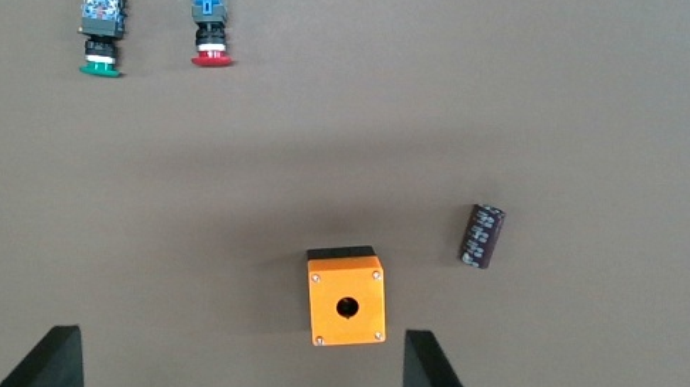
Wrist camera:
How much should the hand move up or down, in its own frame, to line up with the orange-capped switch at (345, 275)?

down: 10.9 cm

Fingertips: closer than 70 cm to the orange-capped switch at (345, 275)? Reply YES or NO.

YES

